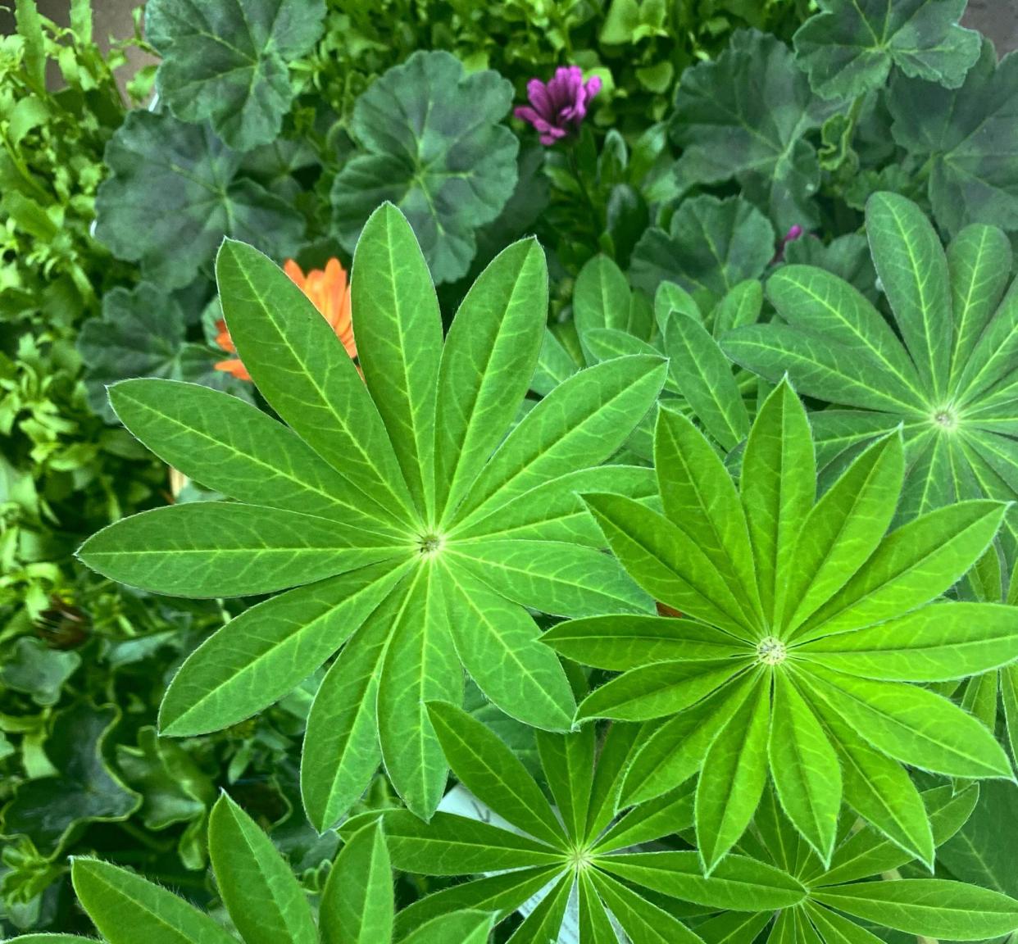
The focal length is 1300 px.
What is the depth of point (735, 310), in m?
0.365
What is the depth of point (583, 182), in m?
0.467
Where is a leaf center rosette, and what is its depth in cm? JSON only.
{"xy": [381, 510], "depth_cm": 29.8}
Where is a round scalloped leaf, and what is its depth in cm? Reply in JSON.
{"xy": [429, 158], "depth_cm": 44.8}
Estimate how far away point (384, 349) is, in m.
0.293
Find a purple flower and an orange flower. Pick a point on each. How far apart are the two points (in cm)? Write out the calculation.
Purple flower: at (558, 103), depth ≈ 43.6 cm
Orange flower: at (320, 296), depth ≈ 39.7 cm
Offset in the image plane ≈ 10.2 cm
Depth offset = 43.6 − 39.7 = 3.9 cm
Total distance = √(offset in the image plane² + depth offset²) = √(10.2² + 3.9²) = 10.9 cm
